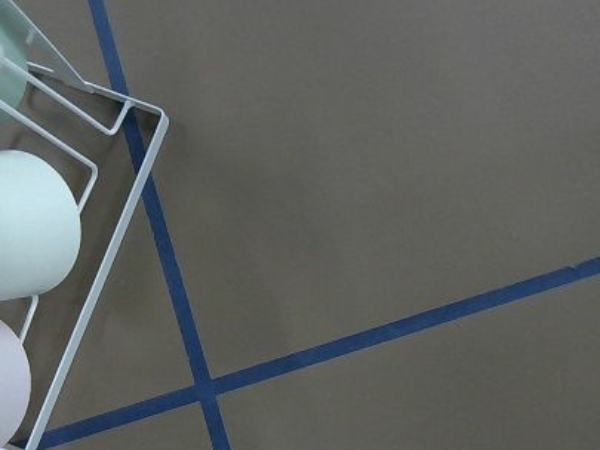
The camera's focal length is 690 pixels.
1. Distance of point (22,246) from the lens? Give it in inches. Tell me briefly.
About 12.4 inches from the camera.
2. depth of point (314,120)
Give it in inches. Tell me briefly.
About 17.4 inches from the camera.
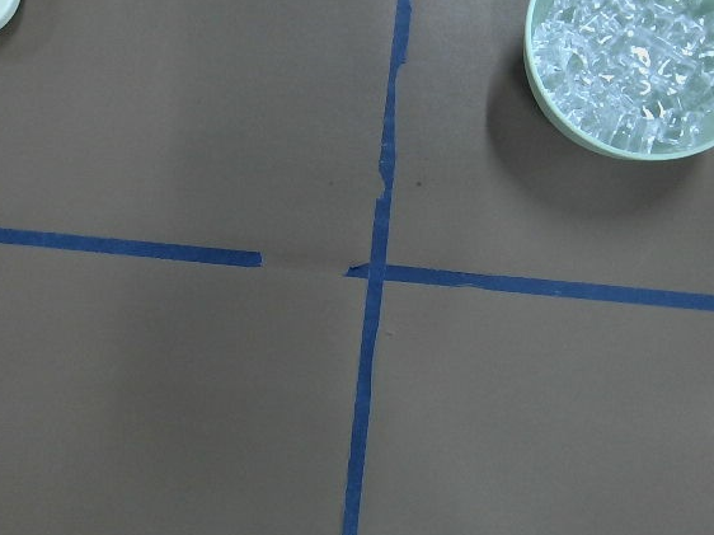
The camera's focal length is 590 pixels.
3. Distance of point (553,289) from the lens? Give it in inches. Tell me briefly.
About 14.2 inches from the camera.
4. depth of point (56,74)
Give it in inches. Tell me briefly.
About 14.7 inches from the camera.
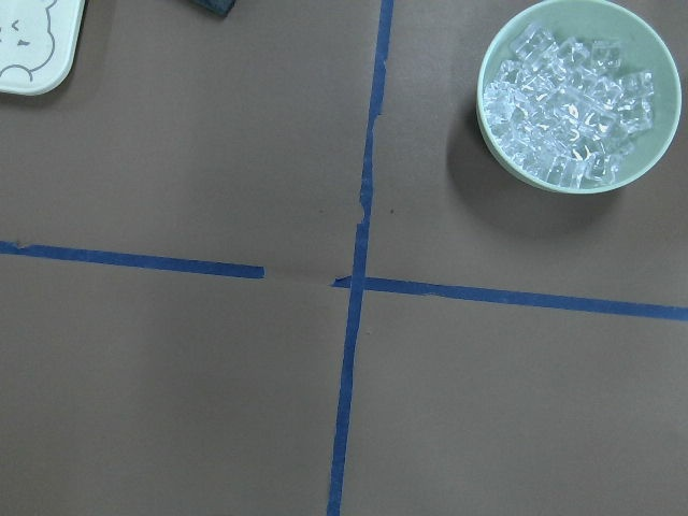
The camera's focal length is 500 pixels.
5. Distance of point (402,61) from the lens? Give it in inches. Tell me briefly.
About 15.4 inches from the camera.
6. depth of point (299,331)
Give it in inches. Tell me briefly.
About 14.9 inches from the camera.
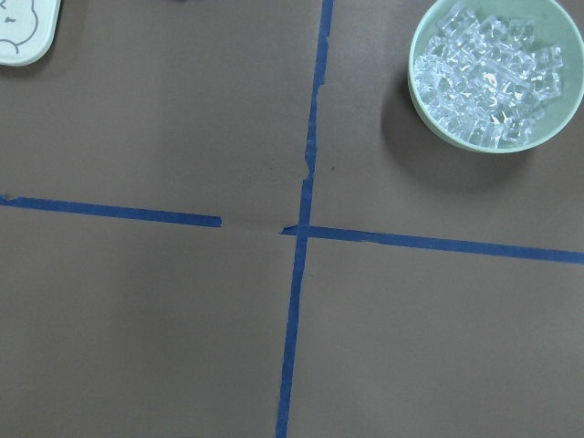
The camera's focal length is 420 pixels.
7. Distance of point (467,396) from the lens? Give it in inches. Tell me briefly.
About 14.2 inches from the camera.
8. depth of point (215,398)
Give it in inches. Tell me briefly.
About 14.3 inches from the camera.
